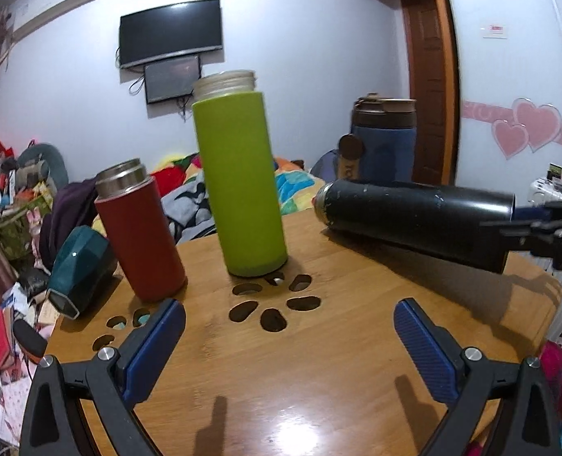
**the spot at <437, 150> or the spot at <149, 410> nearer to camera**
the spot at <149, 410>

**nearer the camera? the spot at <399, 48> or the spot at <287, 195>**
the spot at <287, 195>

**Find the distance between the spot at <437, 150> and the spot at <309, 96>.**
49.6 in

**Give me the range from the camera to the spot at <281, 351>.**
6.0 in

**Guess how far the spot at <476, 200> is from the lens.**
5.7 in

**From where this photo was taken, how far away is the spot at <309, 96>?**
70.8 in

